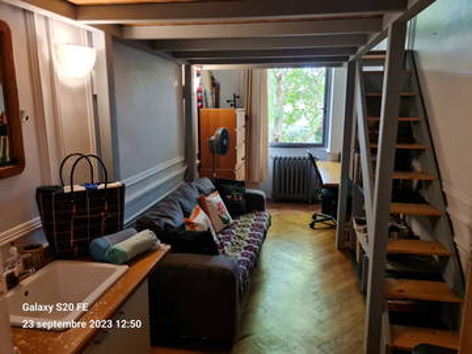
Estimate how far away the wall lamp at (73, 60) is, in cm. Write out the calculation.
Endpoints: (56, 59), (95, 59)
Actual size ≈ 22.3 cm
Size in pixels = 95 − 56 = 39 px
Focal length ≈ 350 px
Depth = focal length × actual size / size in pixels = 350 × 22.3 / 39 = 200.1 cm
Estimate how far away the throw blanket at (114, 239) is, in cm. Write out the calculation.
Endpoints: (94, 260), (131, 227)
Actual size ≈ 24.7 cm
Size in pixels = √((131 − 94)² + (260 − 227)²) = 50 px
Depth = focal length × actual size / size in pixels = 350 × 24.7 / 50 = 172.9 cm
